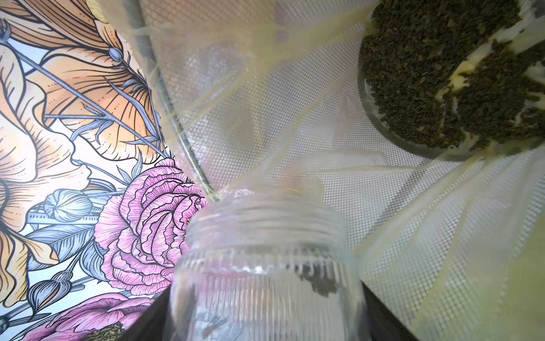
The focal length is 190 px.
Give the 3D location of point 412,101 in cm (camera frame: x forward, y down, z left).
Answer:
(25.3, -9.5, -19.2)

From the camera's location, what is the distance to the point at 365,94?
286 mm

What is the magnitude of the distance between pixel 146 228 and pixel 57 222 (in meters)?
0.120

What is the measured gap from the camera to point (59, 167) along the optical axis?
0.867 ft

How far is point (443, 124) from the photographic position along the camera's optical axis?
24.1cm

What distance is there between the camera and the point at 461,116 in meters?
0.225

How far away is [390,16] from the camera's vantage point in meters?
0.221

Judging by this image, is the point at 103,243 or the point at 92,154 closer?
the point at 92,154

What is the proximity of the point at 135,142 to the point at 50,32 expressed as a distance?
14.1cm

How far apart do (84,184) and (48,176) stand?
38 mm

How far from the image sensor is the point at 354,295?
7.1cm

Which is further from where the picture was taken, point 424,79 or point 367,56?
point 367,56

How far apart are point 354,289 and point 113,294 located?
484mm

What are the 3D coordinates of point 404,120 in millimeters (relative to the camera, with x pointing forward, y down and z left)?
(271, -77, -194)

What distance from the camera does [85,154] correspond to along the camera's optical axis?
0.276 m

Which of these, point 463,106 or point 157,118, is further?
point 157,118

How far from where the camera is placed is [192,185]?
1.323 feet
